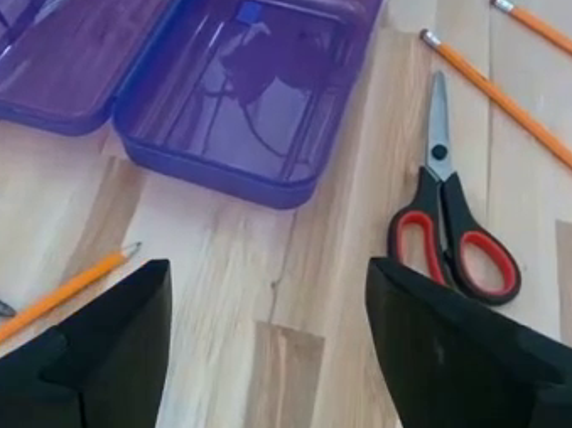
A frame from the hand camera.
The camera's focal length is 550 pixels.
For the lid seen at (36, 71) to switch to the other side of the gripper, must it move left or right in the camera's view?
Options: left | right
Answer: right
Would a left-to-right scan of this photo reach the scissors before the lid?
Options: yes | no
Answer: no
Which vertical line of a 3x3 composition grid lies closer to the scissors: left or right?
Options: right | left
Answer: right
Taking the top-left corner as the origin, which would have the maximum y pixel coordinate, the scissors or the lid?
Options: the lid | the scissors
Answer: the scissors
